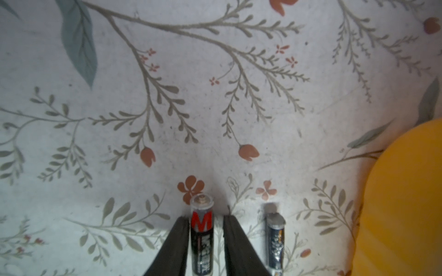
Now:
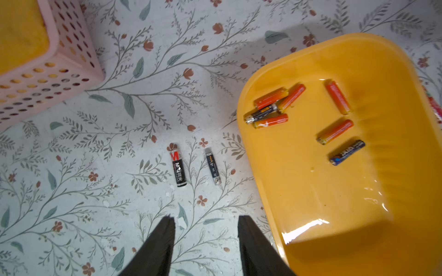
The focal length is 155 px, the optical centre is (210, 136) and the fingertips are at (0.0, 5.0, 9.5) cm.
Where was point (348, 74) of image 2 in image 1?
out of view
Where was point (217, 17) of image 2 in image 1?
out of view
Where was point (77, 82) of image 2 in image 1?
out of view
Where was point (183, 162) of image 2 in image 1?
[214, 229]
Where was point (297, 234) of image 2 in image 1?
out of view
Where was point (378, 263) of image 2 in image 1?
out of view
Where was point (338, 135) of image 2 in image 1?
out of view
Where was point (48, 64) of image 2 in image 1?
out of view
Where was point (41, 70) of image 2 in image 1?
out of view
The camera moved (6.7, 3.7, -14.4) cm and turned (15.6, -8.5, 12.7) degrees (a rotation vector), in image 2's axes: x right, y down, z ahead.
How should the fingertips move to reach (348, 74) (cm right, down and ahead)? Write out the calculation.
Match in image 1: out of view, so can't triangulate
Depth: about 18.7 cm
Right of the camera: about 16.7 cm
Down from the camera: about -7.0 cm
From the fingertips = (right, down, depth) - fingertips = (16.7, -7.0, 18.7) - (0.0, 5.0, 9.5) = (16.7, -12.0, 9.2) cm
Between the fingers? no
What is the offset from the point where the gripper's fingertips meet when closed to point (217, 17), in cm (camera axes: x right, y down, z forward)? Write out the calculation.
Match in image 1: out of view, so can't triangulate
Depth: about 22.5 cm
Right of the camera: about 1.1 cm
Down from the camera: about -16.2 cm
From the fingertips = (right, down, depth) - fingertips = (1.1, -16.2, 22.5) - (0.0, 5.0, 9.5) = (1.1, -21.2, 13.0) cm
Between the fingers? no
